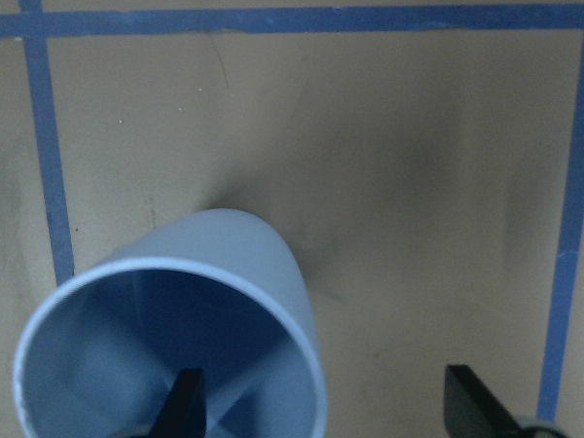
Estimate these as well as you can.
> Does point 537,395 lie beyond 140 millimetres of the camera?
yes
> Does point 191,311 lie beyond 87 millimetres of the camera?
yes
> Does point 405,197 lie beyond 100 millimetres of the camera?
yes
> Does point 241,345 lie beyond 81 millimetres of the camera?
yes
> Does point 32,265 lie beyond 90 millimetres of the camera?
yes
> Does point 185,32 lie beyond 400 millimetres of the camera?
no
